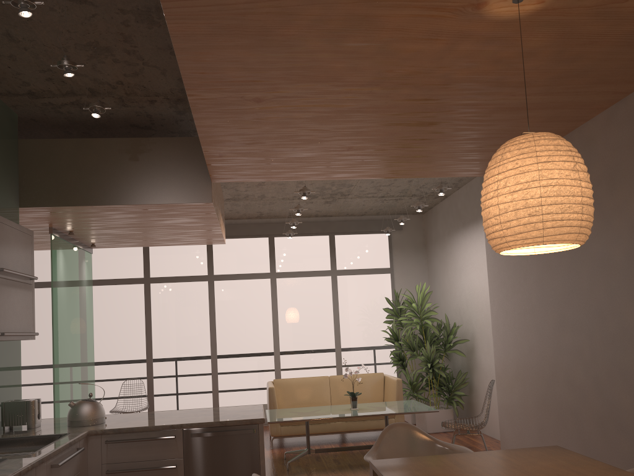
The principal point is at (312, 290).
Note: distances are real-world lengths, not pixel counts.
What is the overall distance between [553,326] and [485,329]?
2.97m

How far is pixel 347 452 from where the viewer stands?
6.62 metres

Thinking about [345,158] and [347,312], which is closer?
[345,158]

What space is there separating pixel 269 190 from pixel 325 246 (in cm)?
211

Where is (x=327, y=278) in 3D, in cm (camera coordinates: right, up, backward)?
(24, 21, -916)

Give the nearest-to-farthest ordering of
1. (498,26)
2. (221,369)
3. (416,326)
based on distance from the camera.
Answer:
(498,26) → (416,326) → (221,369)

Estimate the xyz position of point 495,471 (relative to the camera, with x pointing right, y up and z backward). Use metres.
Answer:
(0.83, -0.82, -2.49)

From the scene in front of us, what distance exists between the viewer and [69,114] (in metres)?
4.56

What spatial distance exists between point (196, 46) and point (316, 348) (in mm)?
6928

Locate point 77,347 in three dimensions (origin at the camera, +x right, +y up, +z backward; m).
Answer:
(-2.54, -0.61, -5.90)

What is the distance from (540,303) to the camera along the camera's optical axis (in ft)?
14.4

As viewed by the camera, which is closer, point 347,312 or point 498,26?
point 498,26

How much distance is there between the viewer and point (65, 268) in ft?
18.5

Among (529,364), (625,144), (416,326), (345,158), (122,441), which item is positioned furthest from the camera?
(416,326)

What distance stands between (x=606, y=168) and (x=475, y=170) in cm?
133

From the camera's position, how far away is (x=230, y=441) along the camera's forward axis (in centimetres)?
380

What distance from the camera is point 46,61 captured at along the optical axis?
3.70 metres

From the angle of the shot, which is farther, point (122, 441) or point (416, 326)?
point (416, 326)

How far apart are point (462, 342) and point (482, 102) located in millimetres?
4746

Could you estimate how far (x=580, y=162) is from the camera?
203 cm

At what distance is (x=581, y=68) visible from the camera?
2879 millimetres

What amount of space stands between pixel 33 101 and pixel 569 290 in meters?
4.33

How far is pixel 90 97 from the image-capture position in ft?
14.0
